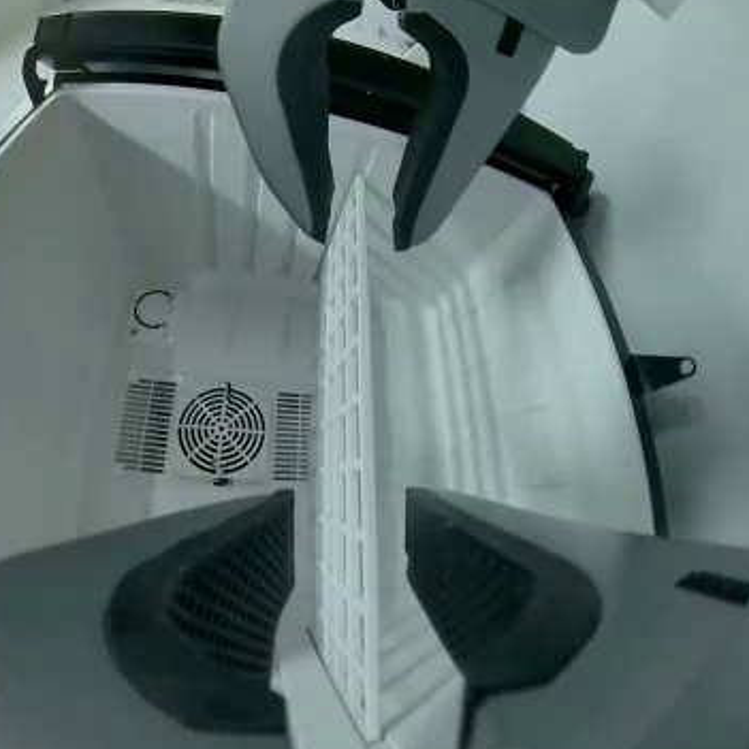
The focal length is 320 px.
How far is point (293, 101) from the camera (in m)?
0.08
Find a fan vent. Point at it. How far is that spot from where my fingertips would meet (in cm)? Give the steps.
Where the fingertips would meet: at (374, 479), depth ≈ 11.0 cm
Fan vent: at (225, 427), depth ≈ 30.7 cm
Forward = object depth − fingertip depth = 30.7 − 11.0 = 19.7 cm
Right of the fingertips ≈ -13.6 cm
Down from the fingertips ≈ 4.4 cm
Straight-line distance = √(forward² + right² + down²) = √(19.7² + (-13.6)² + 4.4²) = 24.3 cm
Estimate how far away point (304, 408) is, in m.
0.34
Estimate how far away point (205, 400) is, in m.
0.31
